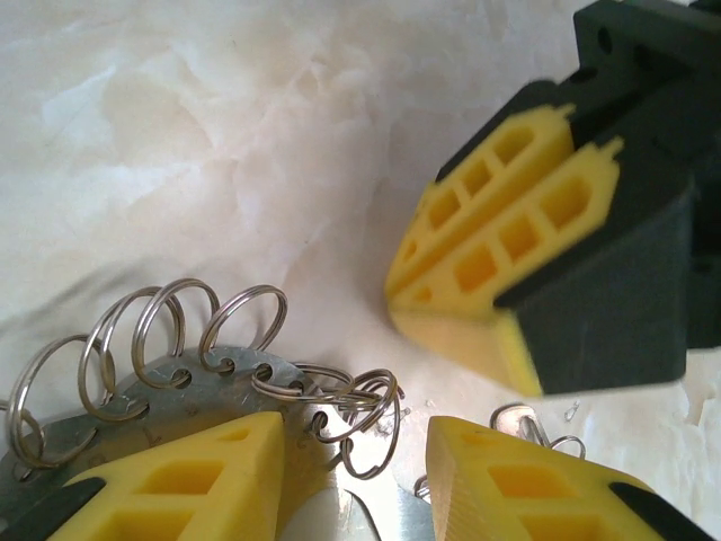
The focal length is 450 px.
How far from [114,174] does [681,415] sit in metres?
0.239

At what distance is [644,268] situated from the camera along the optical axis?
79mm

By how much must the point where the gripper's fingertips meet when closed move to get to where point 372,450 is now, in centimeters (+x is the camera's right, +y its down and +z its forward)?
(0.4, 1.2, 2.1)

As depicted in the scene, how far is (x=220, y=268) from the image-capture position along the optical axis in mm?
107

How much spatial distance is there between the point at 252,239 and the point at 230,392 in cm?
3.8

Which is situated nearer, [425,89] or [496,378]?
[496,378]

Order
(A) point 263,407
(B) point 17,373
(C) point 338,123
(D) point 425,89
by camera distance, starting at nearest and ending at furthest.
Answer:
(B) point 17,373 → (A) point 263,407 → (C) point 338,123 → (D) point 425,89

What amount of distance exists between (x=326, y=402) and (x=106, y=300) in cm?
5.4

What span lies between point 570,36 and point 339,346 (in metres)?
0.227

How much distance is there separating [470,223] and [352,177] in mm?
43

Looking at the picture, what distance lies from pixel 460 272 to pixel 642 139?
0.044 meters

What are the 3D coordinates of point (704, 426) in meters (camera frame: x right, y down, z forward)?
(0.163, 0.071, 0.204)

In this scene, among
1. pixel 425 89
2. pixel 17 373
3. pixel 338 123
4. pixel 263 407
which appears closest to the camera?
pixel 17 373

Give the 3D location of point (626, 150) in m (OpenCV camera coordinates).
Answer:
(0.051, -0.023, 0.082)

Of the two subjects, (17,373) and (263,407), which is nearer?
(17,373)

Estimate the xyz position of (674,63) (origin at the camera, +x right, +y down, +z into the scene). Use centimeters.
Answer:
(6.4, -4.2, 8.7)

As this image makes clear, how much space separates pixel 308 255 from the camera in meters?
0.120

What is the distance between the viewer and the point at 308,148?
130mm

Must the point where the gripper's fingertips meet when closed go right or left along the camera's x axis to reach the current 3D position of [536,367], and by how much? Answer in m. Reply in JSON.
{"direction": "right", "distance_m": 0.039}

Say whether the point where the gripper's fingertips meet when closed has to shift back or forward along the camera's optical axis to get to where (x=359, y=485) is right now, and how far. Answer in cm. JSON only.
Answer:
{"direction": "forward", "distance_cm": 1.7}

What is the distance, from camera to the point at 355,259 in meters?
0.128

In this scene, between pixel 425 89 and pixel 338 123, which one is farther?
pixel 425 89

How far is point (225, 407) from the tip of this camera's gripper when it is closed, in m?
0.030

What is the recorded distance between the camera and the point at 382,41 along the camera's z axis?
15.9cm

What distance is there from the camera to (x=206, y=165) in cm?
11.2

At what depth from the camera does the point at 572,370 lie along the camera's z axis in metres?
0.098

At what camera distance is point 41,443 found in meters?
0.081
